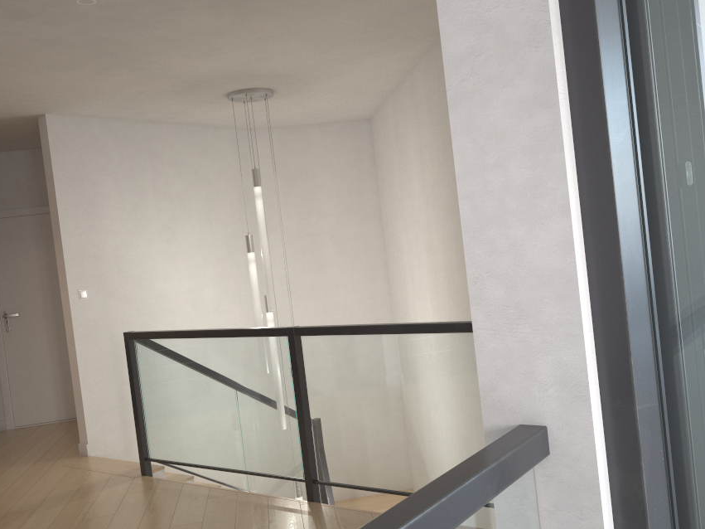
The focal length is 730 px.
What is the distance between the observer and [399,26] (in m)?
4.44

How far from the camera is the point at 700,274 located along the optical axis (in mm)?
1210

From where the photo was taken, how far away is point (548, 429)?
4.01ft

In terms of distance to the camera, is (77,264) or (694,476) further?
(77,264)

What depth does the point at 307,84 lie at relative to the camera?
573cm

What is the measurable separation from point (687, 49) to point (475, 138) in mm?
371

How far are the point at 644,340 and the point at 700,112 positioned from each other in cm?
39

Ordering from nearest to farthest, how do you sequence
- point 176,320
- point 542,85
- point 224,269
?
point 542,85, point 176,320, point 224,269

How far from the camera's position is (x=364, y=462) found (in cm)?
396

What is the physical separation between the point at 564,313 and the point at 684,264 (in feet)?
0.77

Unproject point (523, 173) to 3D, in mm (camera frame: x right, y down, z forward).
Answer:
(282, -150, 1205)

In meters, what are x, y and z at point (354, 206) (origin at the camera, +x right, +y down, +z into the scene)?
(0.02, -0.61, 7.71)

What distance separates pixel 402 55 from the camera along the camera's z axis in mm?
5163

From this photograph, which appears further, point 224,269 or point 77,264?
point 224,269

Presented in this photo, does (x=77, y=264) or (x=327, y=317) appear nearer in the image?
(x=77, y=264)

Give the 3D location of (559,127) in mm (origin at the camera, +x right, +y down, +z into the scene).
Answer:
(330, -218, 1160)

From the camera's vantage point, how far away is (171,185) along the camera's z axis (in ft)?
22.0

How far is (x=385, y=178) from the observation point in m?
7.25

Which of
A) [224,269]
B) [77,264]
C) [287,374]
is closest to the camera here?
[287,374]

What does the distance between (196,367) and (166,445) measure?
67 centimetres

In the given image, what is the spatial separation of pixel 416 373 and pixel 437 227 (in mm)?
1960

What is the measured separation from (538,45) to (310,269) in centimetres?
655

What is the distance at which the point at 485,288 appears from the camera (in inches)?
49.9
